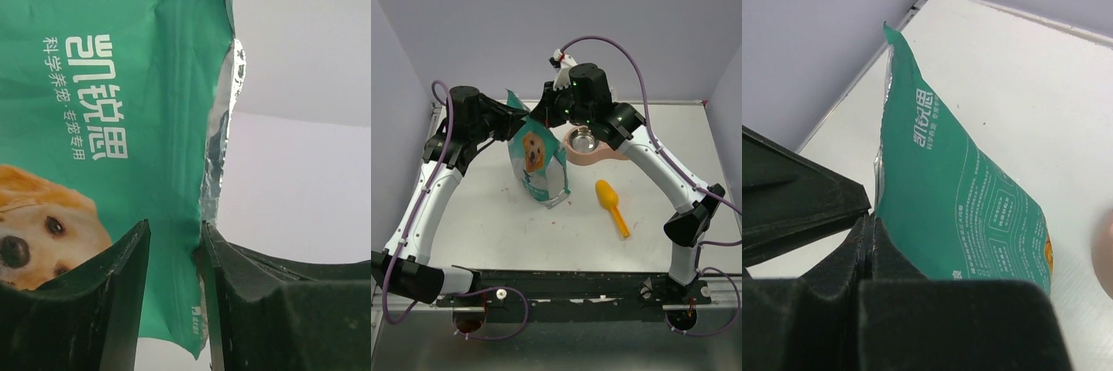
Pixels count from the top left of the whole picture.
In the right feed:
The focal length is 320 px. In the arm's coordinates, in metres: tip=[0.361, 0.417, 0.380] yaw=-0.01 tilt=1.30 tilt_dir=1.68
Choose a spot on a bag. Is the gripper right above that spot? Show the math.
Bag: pixel (962, 188)
Spot straight below the gripper: (975, 283)
Error right in the picture ≈ 0.036 m (as if seen from straight overhead; perspective puts the point's pixel left of the landing spot)
Error up in the picture ≈ 0.035 m
Picture right, in the arm's axes = (cos(yaw), sin(yaw)) = (cos(-0.01), sin(-0.01)) = (1.000, -0.010)
Picture up, in the arm's axes = (-sin(yaw), cos(yaw)) = (0.010, 1.000)
Move = error right × picture right + error up × picture up = 0.036 × (1.000, -0.010) + 0.035 × (0.010, 1.000) = (0.036, 0.035) m
Target = tip + move = (0.361, 0.417) + (0.036, 0.035) = (0.397, 0.452) m
Distance to move = √(0.036² + 0.035²) = 0.050 m
Lined up (within 0.02 m)? 0.050 ≥ 0.02, so no
